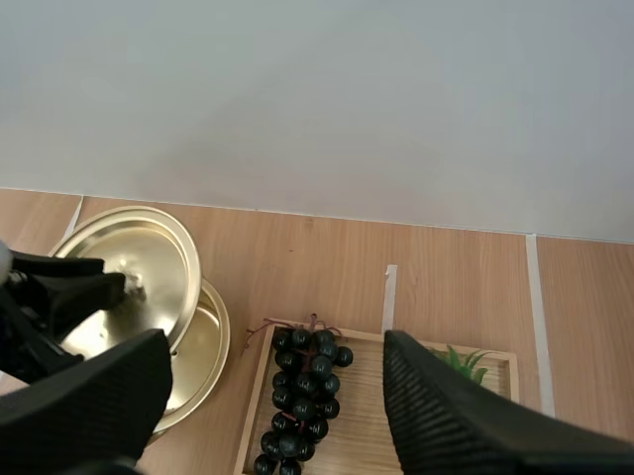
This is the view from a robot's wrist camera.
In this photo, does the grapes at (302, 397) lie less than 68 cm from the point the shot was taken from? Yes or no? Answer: Yes.
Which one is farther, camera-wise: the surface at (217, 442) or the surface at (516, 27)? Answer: surface at (217, 442)
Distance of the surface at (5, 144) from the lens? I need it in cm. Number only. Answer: 47.8
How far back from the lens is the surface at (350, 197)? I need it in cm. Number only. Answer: 46.4
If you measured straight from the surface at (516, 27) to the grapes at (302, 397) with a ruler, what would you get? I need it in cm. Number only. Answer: 33.7
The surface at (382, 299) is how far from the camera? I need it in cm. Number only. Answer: 45.5
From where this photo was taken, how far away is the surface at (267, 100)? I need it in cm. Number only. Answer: 34.0
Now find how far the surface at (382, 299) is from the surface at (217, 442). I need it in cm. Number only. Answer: 23.9
